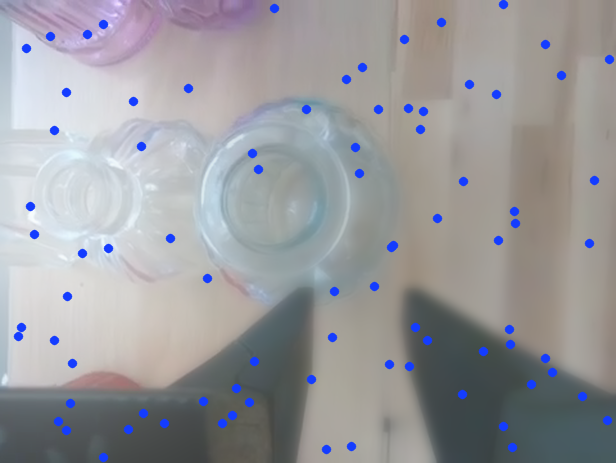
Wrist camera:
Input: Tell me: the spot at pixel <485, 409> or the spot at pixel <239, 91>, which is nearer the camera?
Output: spot at pixel <485, 409>
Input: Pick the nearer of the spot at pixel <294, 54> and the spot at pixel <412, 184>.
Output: spot at pixel <294, 54>
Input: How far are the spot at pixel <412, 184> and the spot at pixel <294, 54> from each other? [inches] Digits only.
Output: 6.4
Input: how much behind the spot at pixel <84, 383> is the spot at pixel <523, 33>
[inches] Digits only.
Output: 3.8
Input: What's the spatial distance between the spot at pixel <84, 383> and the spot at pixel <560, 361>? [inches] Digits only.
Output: 12.2
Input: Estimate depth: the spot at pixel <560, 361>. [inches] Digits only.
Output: 11.6
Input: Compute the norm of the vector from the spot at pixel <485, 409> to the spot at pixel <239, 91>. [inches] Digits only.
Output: 6.7
